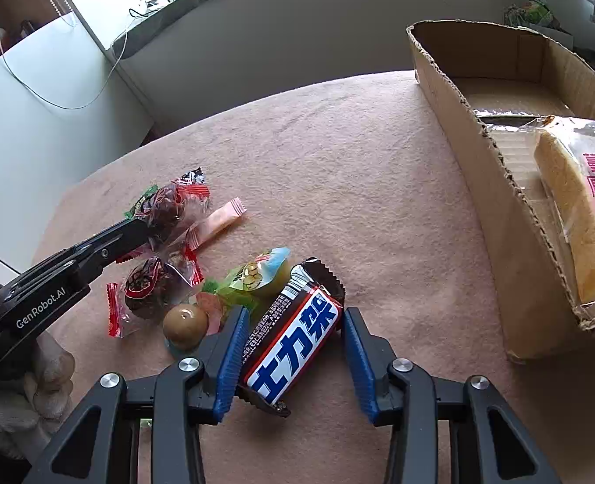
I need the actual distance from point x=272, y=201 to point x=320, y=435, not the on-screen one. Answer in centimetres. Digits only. 14.8
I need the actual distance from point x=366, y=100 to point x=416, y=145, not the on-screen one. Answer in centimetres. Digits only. 7.7
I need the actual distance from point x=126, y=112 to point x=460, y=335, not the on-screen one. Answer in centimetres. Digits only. 89.3
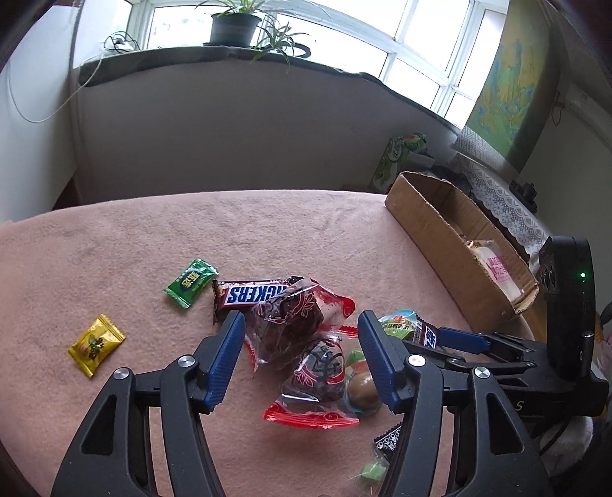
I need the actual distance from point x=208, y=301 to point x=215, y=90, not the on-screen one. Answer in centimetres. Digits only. 58.0
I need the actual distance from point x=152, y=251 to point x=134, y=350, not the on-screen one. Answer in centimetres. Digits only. 9.5
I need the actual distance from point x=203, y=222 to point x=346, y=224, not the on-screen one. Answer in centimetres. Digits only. 17.0
